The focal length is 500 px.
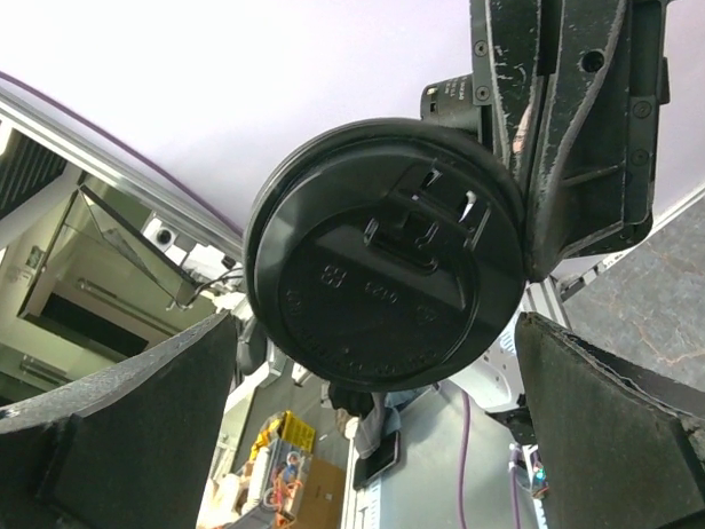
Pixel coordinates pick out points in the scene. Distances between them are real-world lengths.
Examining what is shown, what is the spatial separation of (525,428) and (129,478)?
55.4 cm

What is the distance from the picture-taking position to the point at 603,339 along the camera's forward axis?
67.8cm

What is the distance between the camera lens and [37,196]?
510.6 centimetres

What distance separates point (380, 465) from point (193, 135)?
690mm

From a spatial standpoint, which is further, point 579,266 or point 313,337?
point 579,266

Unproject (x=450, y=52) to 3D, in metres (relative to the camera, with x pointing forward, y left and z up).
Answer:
(0.664, -0.134, 0.288)

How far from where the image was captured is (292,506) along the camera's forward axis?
8.374ft

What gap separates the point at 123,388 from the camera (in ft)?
0.294

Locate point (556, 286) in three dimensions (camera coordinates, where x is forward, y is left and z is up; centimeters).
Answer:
(83.7, -35.5, -3.9)

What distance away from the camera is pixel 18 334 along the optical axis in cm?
571.7

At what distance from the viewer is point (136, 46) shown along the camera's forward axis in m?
0.705

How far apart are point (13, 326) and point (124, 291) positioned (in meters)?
1.213

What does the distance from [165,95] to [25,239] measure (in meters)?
5.885

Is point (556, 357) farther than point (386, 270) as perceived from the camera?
No

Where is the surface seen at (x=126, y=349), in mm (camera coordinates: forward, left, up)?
(6058, 2692, -1022)

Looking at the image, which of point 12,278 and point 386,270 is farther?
point 12,278

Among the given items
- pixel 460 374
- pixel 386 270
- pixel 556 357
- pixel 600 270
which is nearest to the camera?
pixel 556 357

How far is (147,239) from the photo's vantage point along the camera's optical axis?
82.2 centimetres

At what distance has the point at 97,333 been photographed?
236.37 inches

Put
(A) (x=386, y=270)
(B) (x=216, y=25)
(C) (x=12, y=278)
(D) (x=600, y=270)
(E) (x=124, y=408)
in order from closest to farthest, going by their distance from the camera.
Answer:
(E) (x=124, y=408)
(A) (x=386, y=270)
(B) (x=216, y=25)
(D) (x=600, y=270)
(C) (x=12, y=278)

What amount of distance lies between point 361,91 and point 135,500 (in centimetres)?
68.3

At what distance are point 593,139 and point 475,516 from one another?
66.2cm

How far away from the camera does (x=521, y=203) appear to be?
0.474ft
